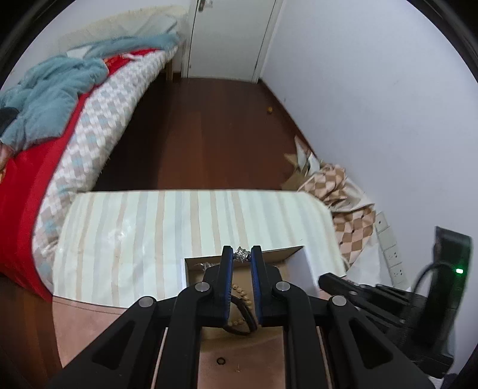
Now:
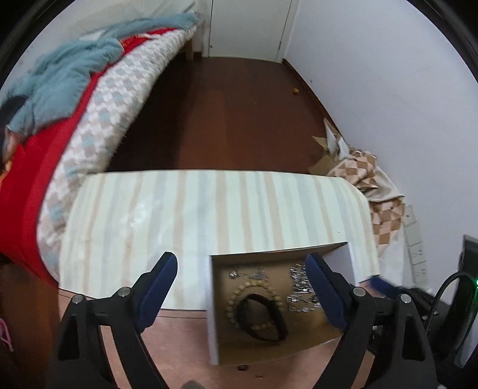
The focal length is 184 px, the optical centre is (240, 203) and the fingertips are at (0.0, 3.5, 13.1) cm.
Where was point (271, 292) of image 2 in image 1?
[240, 292]
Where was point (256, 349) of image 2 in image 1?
[230, 341]
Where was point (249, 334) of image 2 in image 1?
[224, 329]
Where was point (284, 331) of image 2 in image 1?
[254, 325]
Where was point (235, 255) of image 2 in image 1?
[205, 258]
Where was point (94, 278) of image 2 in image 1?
[86, 285]
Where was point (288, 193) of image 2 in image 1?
[253, 207]
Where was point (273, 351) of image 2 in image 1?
[244, 341]
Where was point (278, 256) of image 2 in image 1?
[244, 261]
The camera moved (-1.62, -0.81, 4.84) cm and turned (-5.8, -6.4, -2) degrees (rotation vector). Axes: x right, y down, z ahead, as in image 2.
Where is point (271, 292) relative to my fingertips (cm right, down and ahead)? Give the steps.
Same point in image 1: (240, 292)
Lens distortion: small
With the camera's turn undone = (240, 292) rotated by (5.8, 6.4, 2) degrees = (258, 271)
Disparity in y = 271 − 292 = -21 px
Pixels from centre = 271 − 203 = 68 px
Depth = (focal length × move down − pixels from centre × move ahead) / disparity = (184 × (-0.81) − 68 × 4.84) / (-21) = (-149.04 − 329.12) / (-21) = -478.16 / (-21) = 22.8 cm
Right of the camera ≈ 4.2 cm
Down from the camera ≈ 12.2 cm
From the fingertips = (right, down, depth) − fingertips = (4.2, 12.2, 22.8) − (0.0, 3.5, 13.1) = (4.2, 8.7, 9.7) cm
Between the fingers? no
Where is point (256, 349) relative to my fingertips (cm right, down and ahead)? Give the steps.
Same point in image 1: (230, 341)
Lens distortion: too large to triangulate
Depth ≈ 16.6 cm
Right of the camera ≈ 1.9 cm
Down from the camera ≈ 17.4 cm
From the fingertips = (right, down, depth) − fingertips = (1.9, 17.4, 16.6) − (0.0, 3.5, 13.1) = (1.9, 13.9, 3.5) cm
Between the fingers? no
